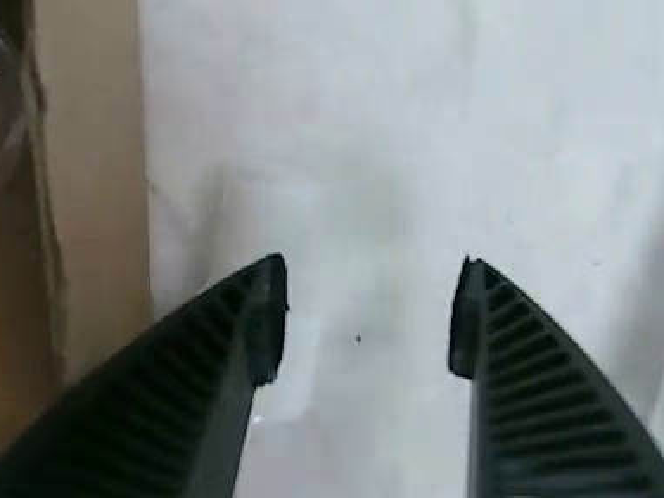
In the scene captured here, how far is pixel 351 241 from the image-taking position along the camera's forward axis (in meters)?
0.174

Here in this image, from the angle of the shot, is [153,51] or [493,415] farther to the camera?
[153,51]

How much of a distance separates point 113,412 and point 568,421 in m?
0.058

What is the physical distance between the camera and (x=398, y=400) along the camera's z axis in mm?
183

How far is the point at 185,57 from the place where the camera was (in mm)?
165

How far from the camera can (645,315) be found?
17.9 cm

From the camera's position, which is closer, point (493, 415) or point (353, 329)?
point (493, 415)

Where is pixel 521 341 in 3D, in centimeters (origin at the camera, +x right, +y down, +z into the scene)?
(2.7, 1.3, 11.4)

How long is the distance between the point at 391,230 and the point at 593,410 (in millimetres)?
80

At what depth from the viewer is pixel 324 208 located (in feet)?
0.564

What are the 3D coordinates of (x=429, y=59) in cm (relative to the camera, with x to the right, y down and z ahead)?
(2.1, -4.1, 16.6)

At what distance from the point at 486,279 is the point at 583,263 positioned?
0.054m

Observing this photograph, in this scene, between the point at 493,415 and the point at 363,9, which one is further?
the point at 363,9

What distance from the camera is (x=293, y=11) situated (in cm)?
16.3

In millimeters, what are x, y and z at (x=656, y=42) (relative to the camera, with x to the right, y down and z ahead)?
(69, -44, 164)

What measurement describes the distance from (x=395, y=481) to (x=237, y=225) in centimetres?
7.2

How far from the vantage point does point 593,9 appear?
0.535 ft

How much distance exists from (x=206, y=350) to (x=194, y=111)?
70mm

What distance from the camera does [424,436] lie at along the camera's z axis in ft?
0.606

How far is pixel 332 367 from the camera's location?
0.594ft

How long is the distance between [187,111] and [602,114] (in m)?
0.090
